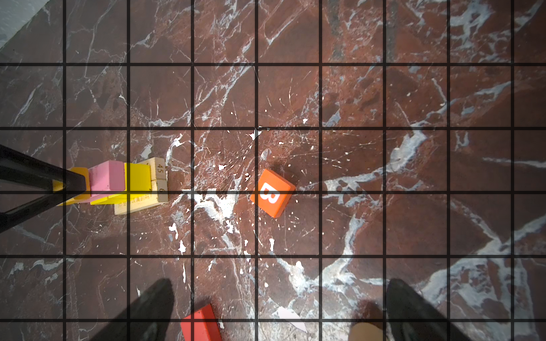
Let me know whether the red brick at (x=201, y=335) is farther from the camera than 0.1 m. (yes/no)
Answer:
yes
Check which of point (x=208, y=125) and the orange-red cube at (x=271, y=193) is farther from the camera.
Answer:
point (x=208, y=125)
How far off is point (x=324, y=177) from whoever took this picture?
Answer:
approximately 0.195 m
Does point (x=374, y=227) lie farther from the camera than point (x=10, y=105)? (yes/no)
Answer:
no
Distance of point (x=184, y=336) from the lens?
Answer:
approximately 0.243 m
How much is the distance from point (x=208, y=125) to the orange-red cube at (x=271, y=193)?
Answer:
approximately 0.112 m
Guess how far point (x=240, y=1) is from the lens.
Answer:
approximately 0.249 m
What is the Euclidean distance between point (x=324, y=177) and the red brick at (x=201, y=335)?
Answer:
approximately 0.177 m
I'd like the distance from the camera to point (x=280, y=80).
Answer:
approximately 0.220 m
